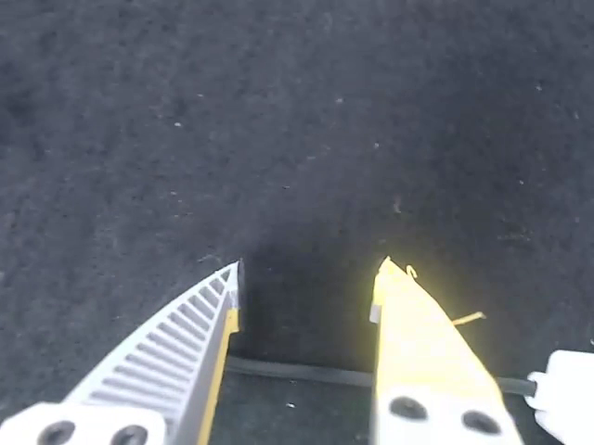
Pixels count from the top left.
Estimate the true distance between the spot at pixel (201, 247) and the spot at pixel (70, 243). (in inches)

1.5

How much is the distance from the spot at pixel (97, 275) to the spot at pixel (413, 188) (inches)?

4.0

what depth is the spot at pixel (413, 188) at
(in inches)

5.4

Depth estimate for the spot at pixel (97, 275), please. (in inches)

5.0

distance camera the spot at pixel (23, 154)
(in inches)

4.9

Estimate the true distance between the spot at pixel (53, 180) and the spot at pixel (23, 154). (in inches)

0.4

